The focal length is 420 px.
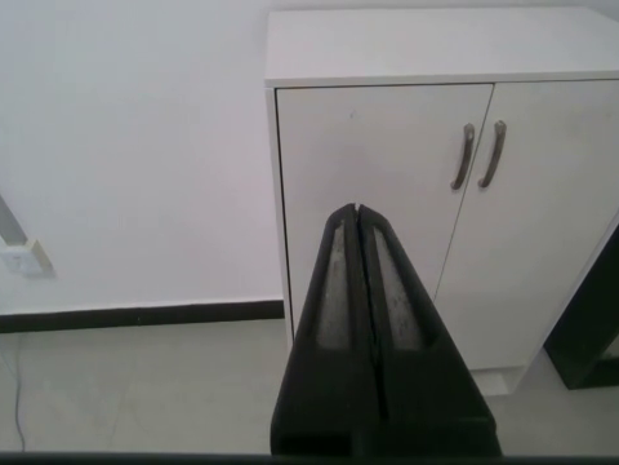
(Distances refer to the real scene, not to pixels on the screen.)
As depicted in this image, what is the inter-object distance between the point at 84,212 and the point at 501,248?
2.727ft

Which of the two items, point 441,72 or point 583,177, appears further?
point 583,177

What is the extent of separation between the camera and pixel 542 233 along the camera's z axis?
0.650m

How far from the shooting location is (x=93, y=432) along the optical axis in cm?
98.8

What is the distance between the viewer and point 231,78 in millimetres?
744

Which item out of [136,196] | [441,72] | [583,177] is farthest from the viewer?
[136,196]

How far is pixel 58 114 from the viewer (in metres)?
0.776

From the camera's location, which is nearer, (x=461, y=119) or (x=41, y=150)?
(x=461, y=119)

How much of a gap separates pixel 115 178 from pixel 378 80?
622 mm

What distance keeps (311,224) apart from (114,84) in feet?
1.473

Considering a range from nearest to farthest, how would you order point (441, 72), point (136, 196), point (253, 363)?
point (441, 72)
point (136, 196)
point (253, 363)

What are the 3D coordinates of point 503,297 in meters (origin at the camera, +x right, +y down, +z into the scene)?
(0.353, 0.118, 0.758)

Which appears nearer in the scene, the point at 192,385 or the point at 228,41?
the point at 228,41

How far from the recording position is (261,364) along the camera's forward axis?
1093 mm

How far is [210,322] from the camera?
1.174m

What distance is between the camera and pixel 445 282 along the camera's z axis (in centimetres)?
71.3

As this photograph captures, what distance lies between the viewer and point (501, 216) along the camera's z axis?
0.620 m

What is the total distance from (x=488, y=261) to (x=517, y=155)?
20.1cm

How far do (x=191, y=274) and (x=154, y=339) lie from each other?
234mm

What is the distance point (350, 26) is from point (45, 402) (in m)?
1.084

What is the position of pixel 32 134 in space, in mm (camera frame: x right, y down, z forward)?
(-512, -180, 800)

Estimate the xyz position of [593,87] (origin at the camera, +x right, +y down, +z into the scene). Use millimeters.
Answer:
(338, -173, 493)

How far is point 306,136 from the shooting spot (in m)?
0.497
